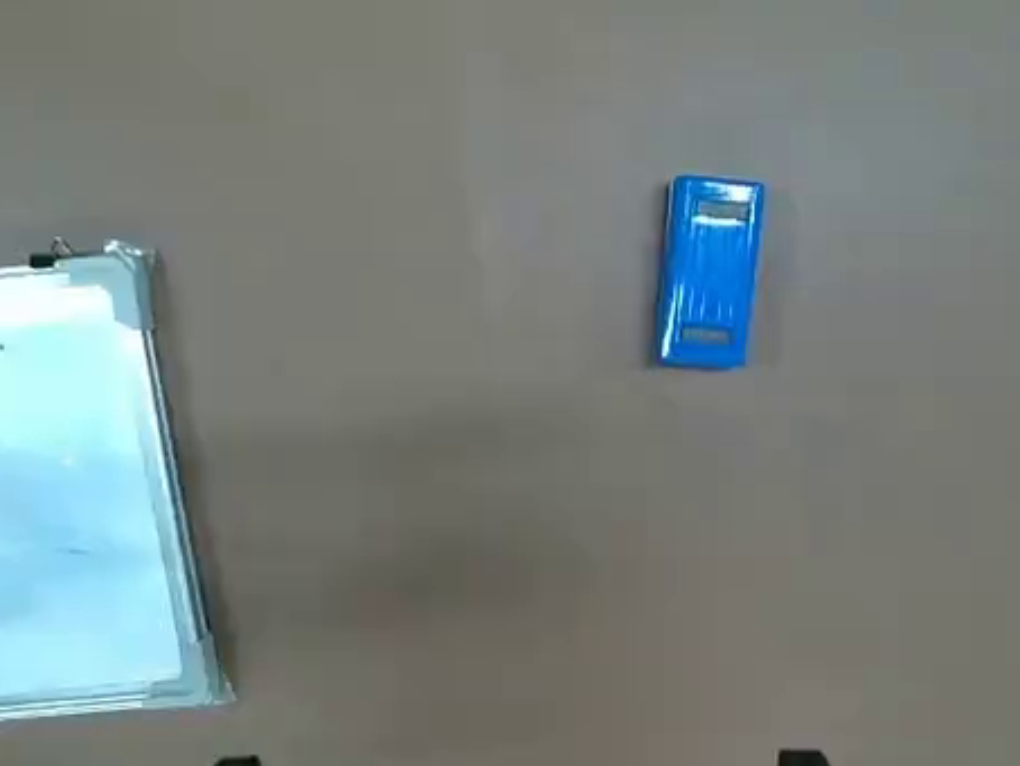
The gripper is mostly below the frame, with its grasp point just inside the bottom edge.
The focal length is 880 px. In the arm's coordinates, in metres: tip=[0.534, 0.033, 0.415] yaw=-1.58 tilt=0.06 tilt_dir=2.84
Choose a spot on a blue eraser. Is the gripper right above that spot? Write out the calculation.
Blue eraser: at (717, 212)
Spot straight below the gripper: (576, 430)
Offset right in the picture ≈ 0.084 m
Offset up in the picture ≈ 0.130 m
Picture right, in the arm's axes = (cos(yaw), sin(yaw)) = (cos(-1.58), sin(-1.58)) = (-0.009, -1.000)
Picture up, in the arm's axes = (-sin(yaw), cos(yaw)) = (1.000, -0.009)
Move = offset right × picture right + offset up × picture up = 0.084 × (-0.009, -1.000) + 0.130 × (1.000, -0.009) = (0.129, -0.085) m
New position = tip + move = (0.534, 0.033) + (0.129, -0.085) = (0.663, -0.052) m
Length of the move = √(0.129² + (-0.085)²) = 0.154 m
Lined up (within 0.02 m)? 0.154 ≥ 0.02, so no
